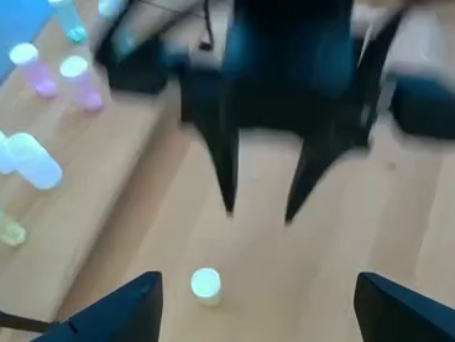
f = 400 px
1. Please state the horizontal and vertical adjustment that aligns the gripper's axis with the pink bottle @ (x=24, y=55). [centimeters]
It's 21.6 cm to the left and 8.2 cm up.
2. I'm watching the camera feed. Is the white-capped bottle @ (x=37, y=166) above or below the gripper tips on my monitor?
In the image, the white-capped bottle @ (x=37, y=166) is above the gripper tips.
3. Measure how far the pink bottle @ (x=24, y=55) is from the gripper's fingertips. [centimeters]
My estimate: 41.9 cm.
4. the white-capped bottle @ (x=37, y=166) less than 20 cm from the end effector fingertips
No.
